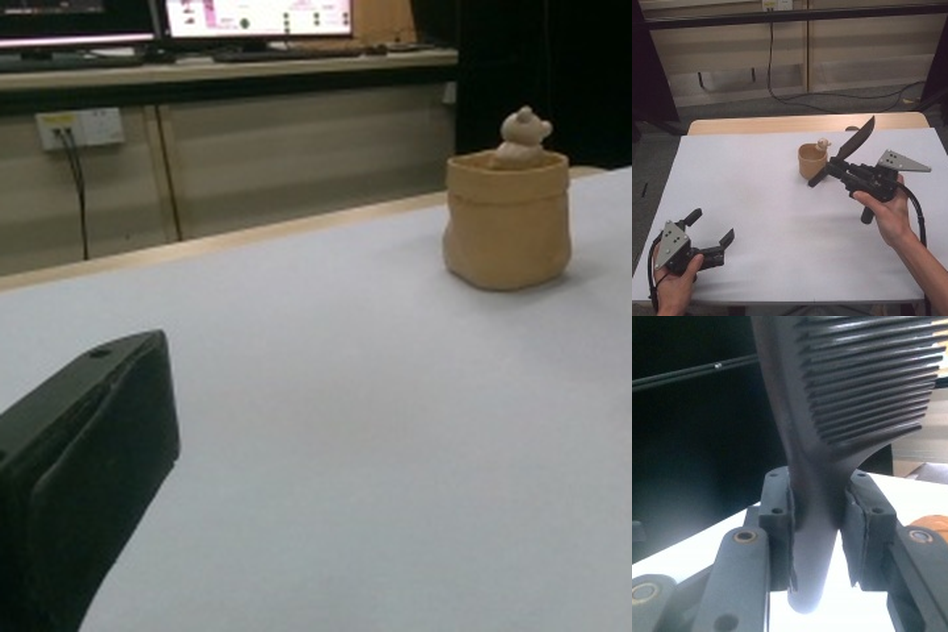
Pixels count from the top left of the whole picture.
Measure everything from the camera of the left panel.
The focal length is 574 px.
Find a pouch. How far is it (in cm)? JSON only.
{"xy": [509, 220], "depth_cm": 34.4}
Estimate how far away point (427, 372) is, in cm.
28.8
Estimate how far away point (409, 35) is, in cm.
195.3
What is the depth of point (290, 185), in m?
1.610
